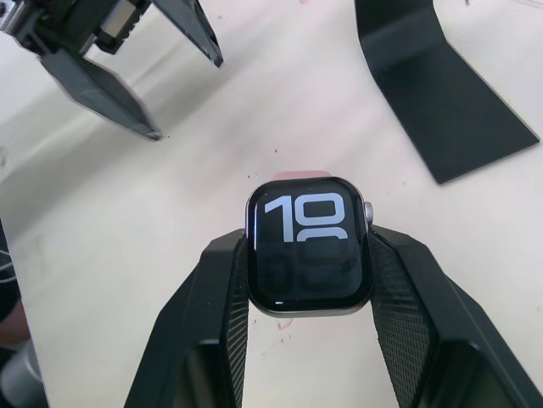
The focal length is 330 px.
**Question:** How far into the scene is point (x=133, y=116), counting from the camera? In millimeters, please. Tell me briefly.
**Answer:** The range from the camera to point (x=133, y=116) is 146 millimeters.

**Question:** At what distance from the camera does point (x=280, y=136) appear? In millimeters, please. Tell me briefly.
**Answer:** From the lens, point (x=280, y=136) is about 228 millimeters away.

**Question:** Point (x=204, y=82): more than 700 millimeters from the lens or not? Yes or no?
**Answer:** No

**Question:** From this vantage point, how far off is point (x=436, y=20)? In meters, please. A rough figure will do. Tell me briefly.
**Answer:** Along the camera's viewing axis, point (x=436, y=20) is 0.21 meters out.

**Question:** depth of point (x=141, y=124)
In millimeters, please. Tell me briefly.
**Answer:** Point (x=141, y=124) has a depth from the camera of 144 millimeters.

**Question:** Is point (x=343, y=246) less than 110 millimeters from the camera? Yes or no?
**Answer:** Yes

